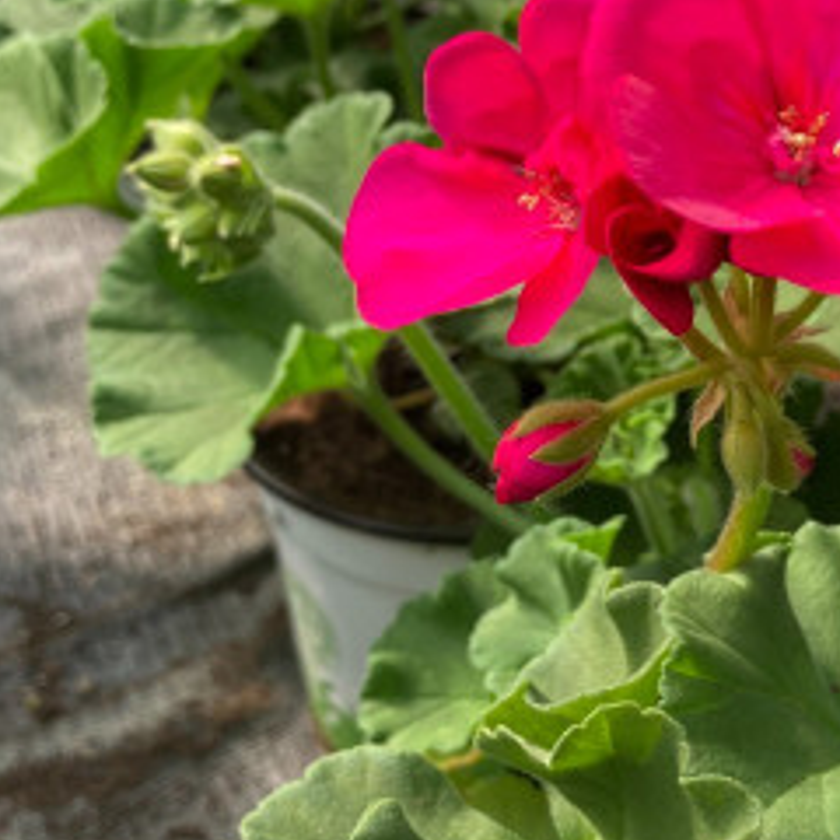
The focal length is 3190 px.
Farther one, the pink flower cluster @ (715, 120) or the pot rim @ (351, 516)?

The pot rim is the farther one.

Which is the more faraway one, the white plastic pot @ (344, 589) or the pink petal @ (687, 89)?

The white plastic pot lies farther out.

